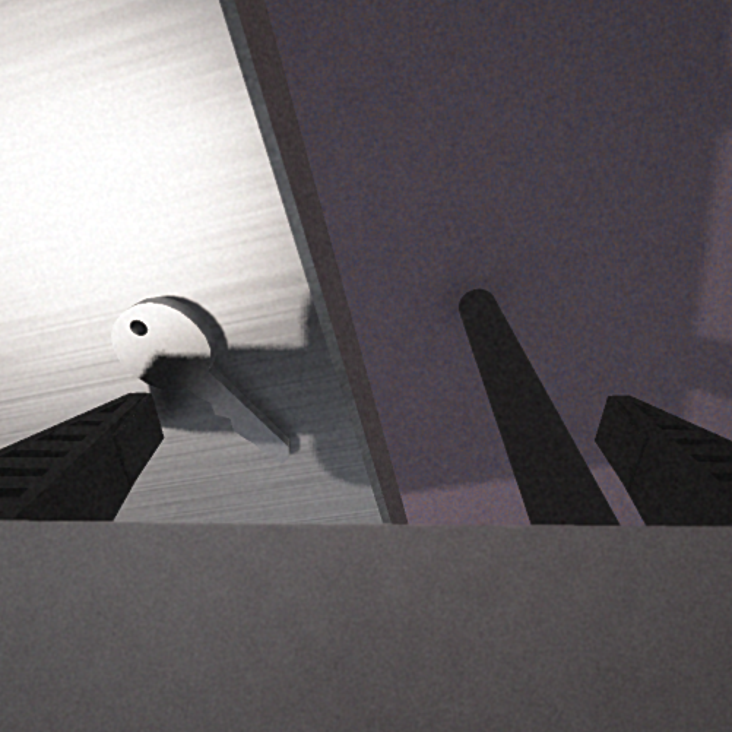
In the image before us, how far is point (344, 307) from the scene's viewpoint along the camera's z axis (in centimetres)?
11.8

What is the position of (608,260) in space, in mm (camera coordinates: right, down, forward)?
(555, -242, 985)

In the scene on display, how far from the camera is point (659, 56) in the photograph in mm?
787

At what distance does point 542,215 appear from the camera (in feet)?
3.093

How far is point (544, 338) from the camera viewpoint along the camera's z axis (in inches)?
42.98

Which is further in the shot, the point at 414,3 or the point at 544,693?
the point at 414,3

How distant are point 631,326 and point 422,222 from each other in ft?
1.901

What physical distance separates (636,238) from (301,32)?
81.2 centimetres

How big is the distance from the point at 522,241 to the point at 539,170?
15.1 centimetres

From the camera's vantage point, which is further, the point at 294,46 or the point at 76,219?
the point at 294,46

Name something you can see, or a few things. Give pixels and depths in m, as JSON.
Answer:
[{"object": "key", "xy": [189, 363], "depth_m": 0.101}]

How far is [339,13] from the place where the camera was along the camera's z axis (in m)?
0.784

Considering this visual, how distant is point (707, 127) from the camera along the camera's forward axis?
841 millimetres

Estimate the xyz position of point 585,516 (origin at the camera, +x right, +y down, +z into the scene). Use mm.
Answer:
(228, 155, 458)

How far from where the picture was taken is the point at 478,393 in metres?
1.185

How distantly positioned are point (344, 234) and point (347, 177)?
0.399 feet

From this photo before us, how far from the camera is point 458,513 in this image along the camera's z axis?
1419 mm

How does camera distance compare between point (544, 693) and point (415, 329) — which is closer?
point (544, 693)
